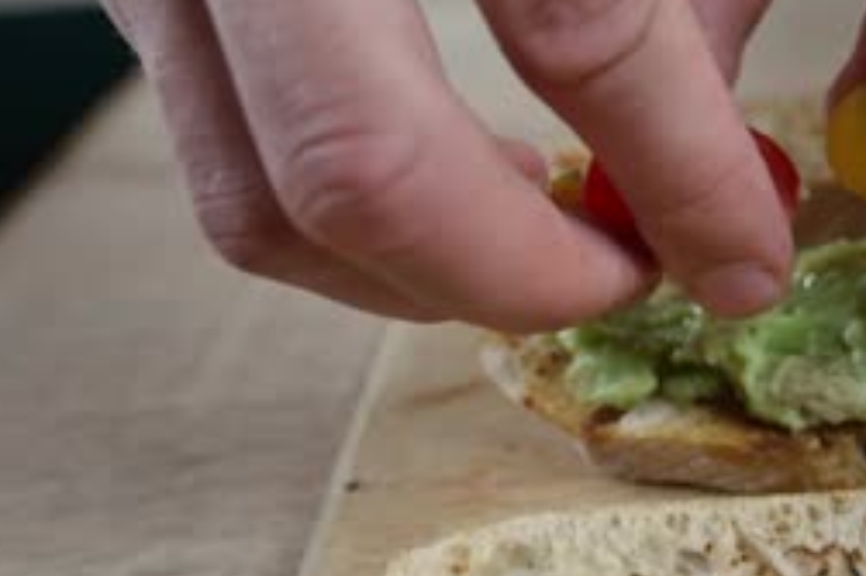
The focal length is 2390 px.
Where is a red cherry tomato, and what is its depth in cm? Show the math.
Location: (622, 219)
Edge pixels: (584, 208), (795, 170)
Size in the image = √((795 − 584)² + (208 − 170)²) = 214 px
Real size ≈ 2.7 cm
Depth = focal length × real size / size in the image = 2390 × 2.7 / 214 = 30.2 cm
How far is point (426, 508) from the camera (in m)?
0.339
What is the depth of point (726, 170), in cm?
27.6
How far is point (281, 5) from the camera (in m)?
0.251
